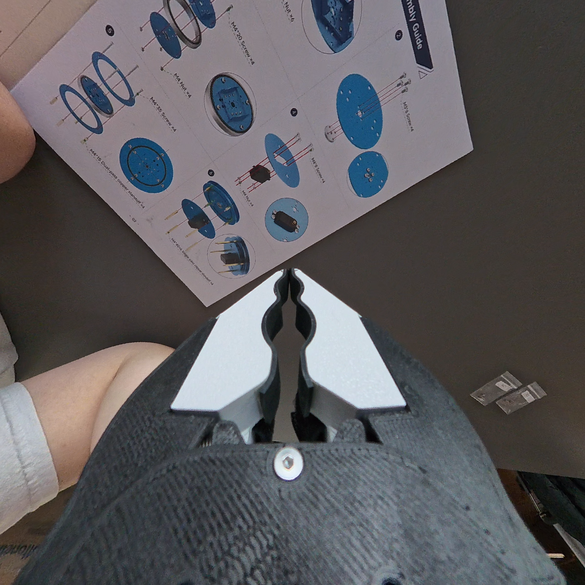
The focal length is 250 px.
Q: Looking at this photo, is the surface at 51,286 or the surface at 9,420 farther from where the picture was taken?
A: The surface at 51,286
Q: How far from the surface at 62,149 is the surface at 180,473? Round it.
A: 25 centimeters
Q: Find the distance between the surface at 73,553 and the camera. Round it.
A: 4 centimeters
Q: How far is the surface at 51,286 away from the surface at 9,420? Round it.
A: 12 centimeters
Q: From this vantage point, how far off is the surface at 280,278? Round it.
A: 12 centimeters
Q: How far apart, point to point, are the surface at 280,278 and the surface at 73,553? Round it.
A: 10 centimeters
Q: Report the depth difference of the surface at 542,493 with respect to the surface at 62,149. Round it.
A: 170 centimeters
Q: How much distance separates the camera from the surface at 180,473? Round it.
A: 5 centimeters
